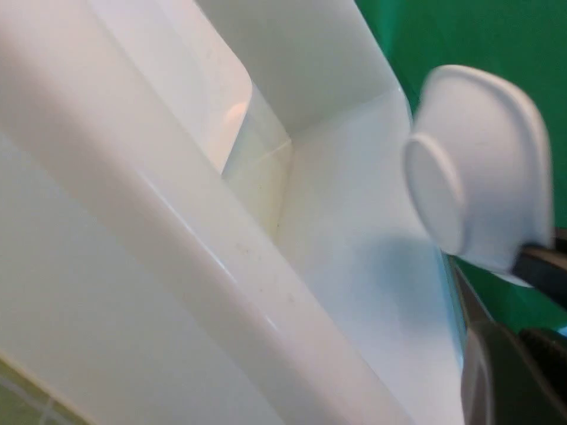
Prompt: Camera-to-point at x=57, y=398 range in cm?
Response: 23.5

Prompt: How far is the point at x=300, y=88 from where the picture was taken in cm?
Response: 56.8

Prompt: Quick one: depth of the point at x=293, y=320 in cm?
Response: 15.4

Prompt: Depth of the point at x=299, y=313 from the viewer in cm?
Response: 15.9

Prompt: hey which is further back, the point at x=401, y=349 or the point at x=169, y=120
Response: point at x=401, y=349

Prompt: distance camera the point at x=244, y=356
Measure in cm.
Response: 15.3

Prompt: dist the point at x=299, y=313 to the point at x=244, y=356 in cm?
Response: 2.0

